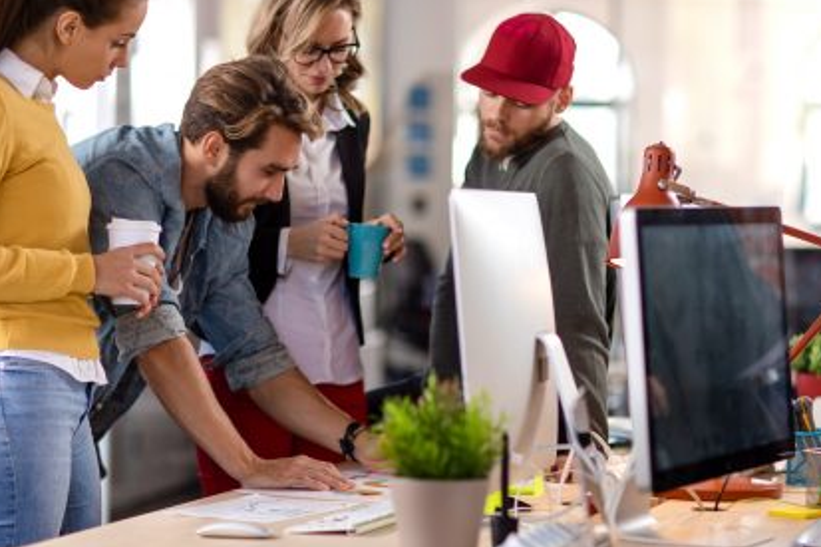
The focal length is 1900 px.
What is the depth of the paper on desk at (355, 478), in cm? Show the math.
Opposite edges: (236, 492), (389, 491)
Physical span ≈ 23.8 cm
Span in the image = √((389 - 236)² + (492 - 491)²) = 153 px
Depth = focal length · physical span / span in the image = 1900 · 23.8 / 153 = 295.6 cm
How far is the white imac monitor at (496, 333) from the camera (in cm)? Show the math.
Opposite edges: (494, 192), (519, 480)
Physical span ≈ 39.0 cm
Span in the image = √((519 - 494)² + (480 - 192)²) = 289 px
Depth = focal length · physical span / span in the image = 1900 · 39.0 / 289 = 256.4 cm
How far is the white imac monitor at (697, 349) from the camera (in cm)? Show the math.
Opposite edges: (697, 206), (715, 480)
Physical span ≈ 35.9 cm
Span in the image = √((715 - 697)² + (480 - 206)²) = 275 px
Depth = focal length · physical span / span in the image = 1900 · 35.9 / 275 = 248.0 cm
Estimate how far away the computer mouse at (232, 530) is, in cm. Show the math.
Opposite edges: (197, 530), (276, 532)
Physical span ≈ 10.3 cm
Span in the image = √((276 - 197)² + (532 - 530)²) = 79 px
Depth = focal length · physical span / span in the image = 1900 · 10.3 / 79 = 247.7 cm
